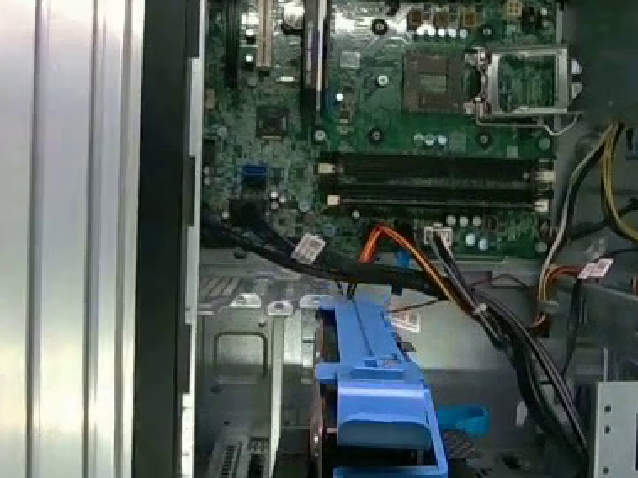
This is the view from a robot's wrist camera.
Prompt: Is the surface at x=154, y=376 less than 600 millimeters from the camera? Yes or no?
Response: Yes.

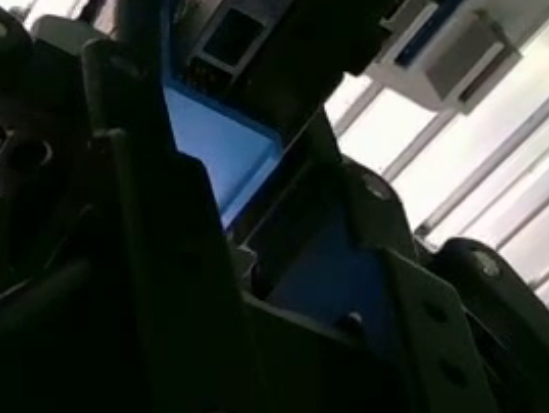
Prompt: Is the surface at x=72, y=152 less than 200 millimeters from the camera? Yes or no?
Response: Yes.

